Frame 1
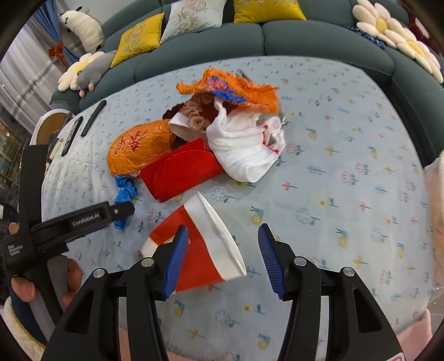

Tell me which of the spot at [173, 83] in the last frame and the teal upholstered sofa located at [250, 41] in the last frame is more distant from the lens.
The teal upholstered sofa located at [250, 41] in the last frame is the farther one.
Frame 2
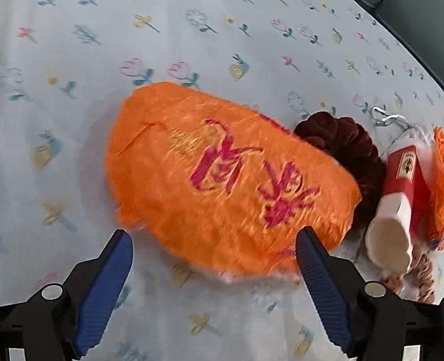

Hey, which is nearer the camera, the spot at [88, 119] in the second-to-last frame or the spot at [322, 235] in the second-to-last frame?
Closer: the spot at [322, 235] in the second-to-last frame
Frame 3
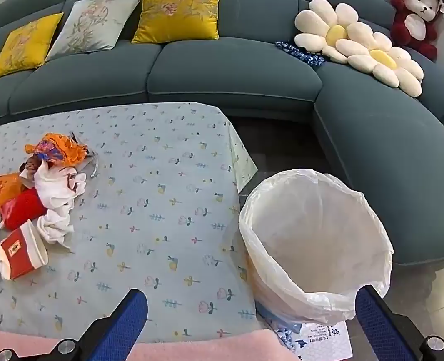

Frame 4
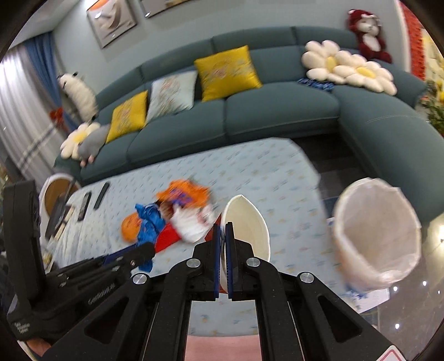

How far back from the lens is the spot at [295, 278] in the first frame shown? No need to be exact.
Roughly 69 mm.
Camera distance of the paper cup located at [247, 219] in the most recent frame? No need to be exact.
The paper cup located at [247, 219] in the most recent frame sits about 164 mm away.
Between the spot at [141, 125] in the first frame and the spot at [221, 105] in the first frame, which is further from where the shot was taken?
Probably the spot at [141, 125] in the first frame.
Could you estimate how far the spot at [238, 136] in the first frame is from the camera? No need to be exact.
Close to 181 mm.
